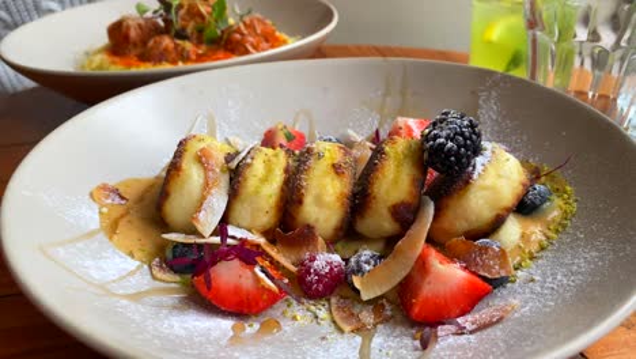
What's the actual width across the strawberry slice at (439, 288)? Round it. Approximately 4 cm.
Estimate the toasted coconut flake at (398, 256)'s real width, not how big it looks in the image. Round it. roughly 1 cm
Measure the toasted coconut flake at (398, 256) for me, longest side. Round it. 5 cm, roughly.
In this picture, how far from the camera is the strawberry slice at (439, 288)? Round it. Roughly 42 cm.
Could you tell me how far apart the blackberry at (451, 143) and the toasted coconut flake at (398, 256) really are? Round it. Around 5 cm.
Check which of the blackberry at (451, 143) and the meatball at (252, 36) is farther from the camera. My answer is the meatball.
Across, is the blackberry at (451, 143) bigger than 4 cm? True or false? False.
